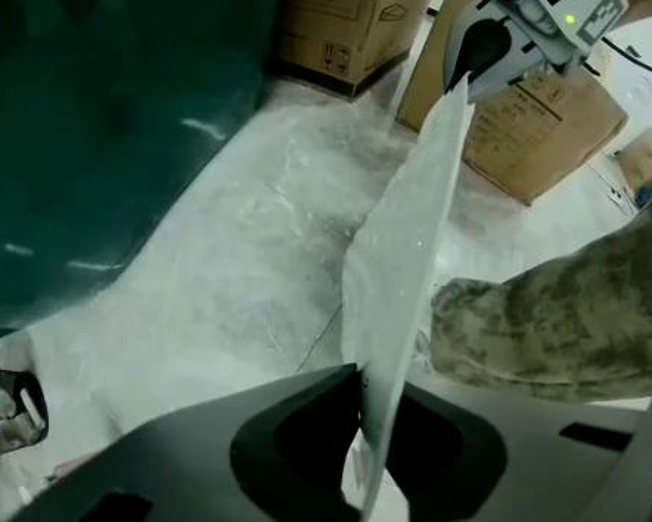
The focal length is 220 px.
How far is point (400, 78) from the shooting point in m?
0.81

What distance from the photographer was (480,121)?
0.50m

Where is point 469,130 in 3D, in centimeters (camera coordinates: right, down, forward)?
(44.0, -41.2, 54.3)

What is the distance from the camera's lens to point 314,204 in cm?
53.7

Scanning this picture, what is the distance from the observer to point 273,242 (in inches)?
19.54

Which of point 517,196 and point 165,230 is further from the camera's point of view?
point 517,196

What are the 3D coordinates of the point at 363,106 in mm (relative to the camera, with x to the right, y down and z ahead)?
(122, -556, 691)

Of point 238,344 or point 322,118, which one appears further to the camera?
point 322,118

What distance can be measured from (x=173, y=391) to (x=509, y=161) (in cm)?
108.1

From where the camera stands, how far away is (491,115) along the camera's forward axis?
463mm

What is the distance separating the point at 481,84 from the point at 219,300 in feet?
1.76

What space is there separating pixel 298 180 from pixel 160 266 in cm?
38.7

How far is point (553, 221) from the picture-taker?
60.5 centimetres

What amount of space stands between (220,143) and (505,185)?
3.020 ft

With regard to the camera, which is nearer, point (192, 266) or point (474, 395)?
point (474, 395)

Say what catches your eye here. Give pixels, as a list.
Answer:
- mat [403, 227]

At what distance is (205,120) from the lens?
17.38 inches

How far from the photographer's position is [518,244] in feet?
1.82
